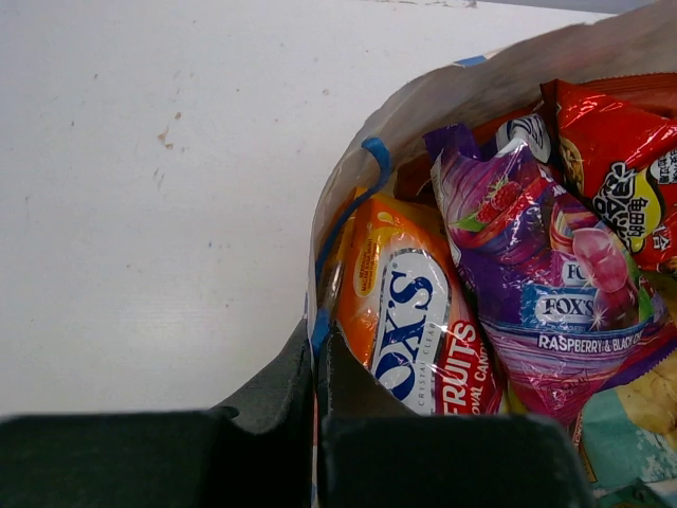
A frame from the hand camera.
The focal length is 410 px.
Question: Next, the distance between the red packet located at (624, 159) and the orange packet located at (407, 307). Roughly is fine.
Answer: Straight line: 126 mm.

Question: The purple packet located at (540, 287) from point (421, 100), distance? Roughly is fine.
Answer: I get 91 mm.

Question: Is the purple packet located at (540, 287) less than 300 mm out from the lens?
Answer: Yes

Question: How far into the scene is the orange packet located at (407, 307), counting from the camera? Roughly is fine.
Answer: Its depth is about 176 mm.

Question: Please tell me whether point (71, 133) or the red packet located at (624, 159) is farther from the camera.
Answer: Point (71, 133), by depth.

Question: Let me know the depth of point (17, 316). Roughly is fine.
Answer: It's about 366 mm away.

